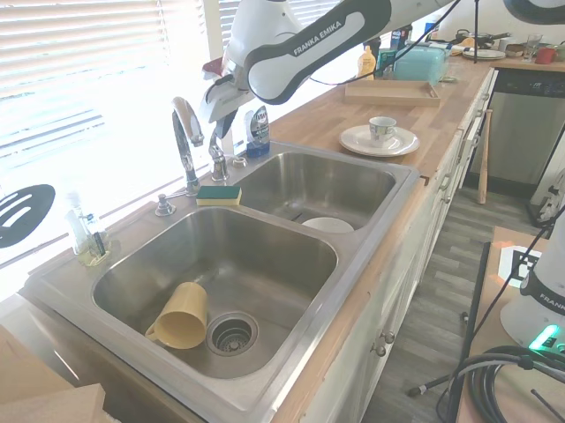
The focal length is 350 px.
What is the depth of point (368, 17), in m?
0.493
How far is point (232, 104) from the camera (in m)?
0.756
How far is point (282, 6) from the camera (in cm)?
60.6
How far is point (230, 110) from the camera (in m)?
0.769
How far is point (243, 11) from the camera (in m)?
0.615
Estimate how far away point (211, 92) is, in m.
0.676
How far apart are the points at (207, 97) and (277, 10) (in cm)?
20.3
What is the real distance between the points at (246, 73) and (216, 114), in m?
0.150
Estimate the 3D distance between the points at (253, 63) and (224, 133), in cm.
29.4
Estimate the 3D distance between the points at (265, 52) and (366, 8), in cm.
16.7
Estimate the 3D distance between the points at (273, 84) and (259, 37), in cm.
12.1
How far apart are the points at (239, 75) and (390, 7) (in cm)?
31.0
